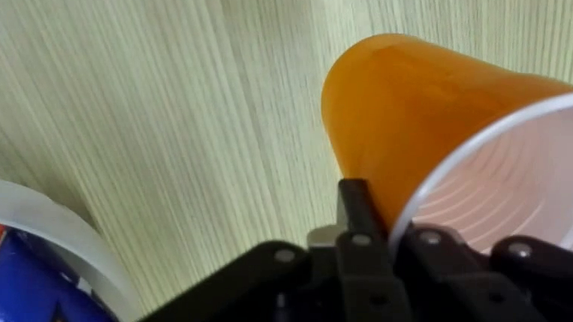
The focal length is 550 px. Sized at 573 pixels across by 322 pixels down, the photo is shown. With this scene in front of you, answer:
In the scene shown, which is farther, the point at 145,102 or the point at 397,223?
the point at 145,102

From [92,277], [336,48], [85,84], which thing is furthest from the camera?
[336,48]

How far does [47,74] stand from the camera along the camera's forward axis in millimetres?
294

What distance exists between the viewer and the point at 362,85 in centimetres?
19.8

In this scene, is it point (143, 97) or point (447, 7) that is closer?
point (143, 97)

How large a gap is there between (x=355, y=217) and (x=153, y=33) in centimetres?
20.4

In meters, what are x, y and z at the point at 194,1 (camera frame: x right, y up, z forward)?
(-0.051, 0.088, 0.299)

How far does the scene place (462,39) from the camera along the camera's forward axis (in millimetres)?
360

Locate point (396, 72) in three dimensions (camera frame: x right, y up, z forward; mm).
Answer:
(37, 30, 185)

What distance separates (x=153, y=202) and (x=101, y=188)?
34 millimetres

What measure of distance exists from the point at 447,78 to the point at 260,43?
0.177 meters

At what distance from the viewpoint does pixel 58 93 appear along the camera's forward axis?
0.987 ft

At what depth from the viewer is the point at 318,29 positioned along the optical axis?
1.075ft

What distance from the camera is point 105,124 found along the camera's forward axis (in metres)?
0.318

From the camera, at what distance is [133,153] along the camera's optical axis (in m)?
0.332

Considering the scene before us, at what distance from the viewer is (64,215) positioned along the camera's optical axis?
0.900 ft

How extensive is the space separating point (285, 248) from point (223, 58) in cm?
21.5

